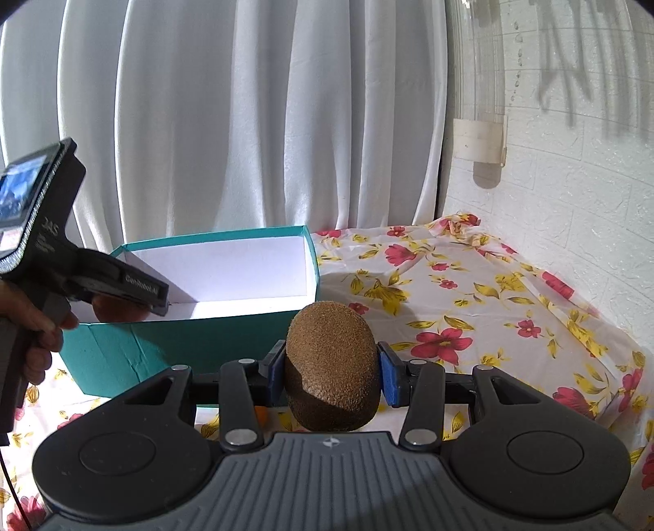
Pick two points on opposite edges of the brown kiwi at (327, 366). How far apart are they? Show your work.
Actual span ≈ 3.6 cm
Endpoints: (285, 367), (379, 365)
Span in the image = √((379 - 285)² + (367 - 365)²) = 94 px
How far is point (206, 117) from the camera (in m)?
0.48
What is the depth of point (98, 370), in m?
0.23
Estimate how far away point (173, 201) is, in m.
0.53
